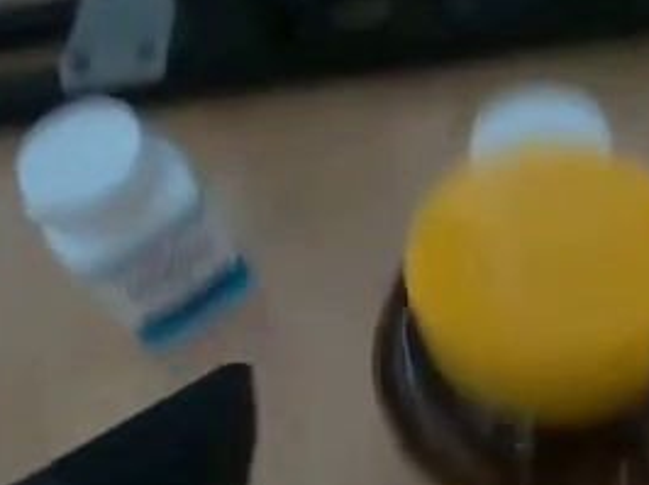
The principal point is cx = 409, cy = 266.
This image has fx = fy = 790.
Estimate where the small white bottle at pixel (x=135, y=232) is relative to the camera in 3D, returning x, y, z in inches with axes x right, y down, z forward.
-3.2, -0.4, 9.2
